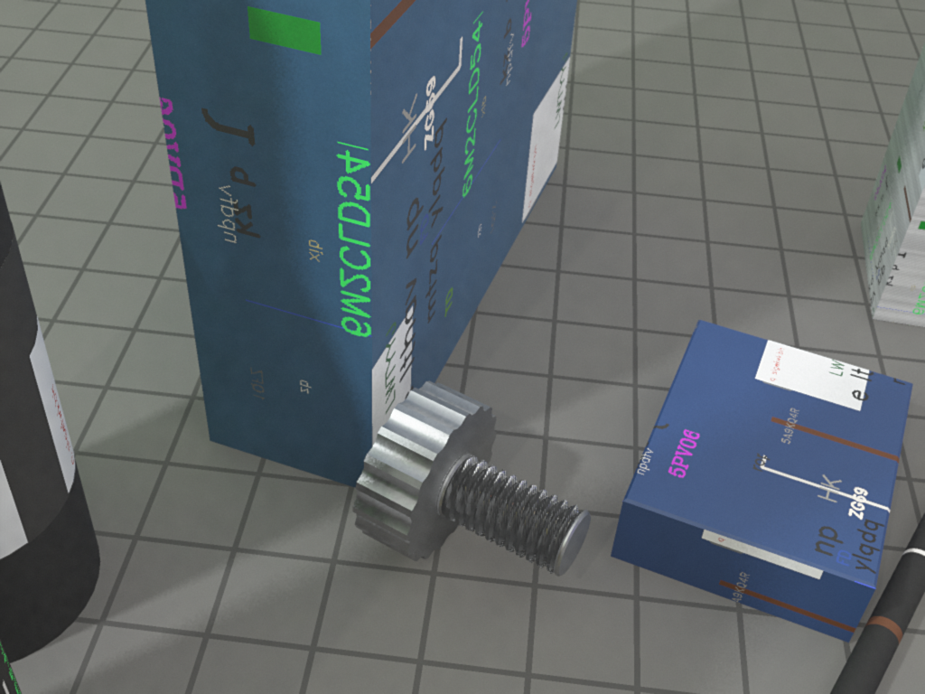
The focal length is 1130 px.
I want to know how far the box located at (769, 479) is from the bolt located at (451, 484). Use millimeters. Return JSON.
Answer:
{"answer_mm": 91}
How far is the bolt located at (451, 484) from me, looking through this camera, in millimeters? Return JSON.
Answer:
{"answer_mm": 309}
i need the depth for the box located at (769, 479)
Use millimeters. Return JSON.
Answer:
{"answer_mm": 322}
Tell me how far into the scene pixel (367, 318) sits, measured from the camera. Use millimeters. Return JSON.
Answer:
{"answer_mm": 298}
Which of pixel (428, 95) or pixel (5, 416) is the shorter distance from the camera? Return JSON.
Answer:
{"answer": "pixel (5, 416)"}
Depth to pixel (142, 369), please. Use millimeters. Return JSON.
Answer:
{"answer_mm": 381}
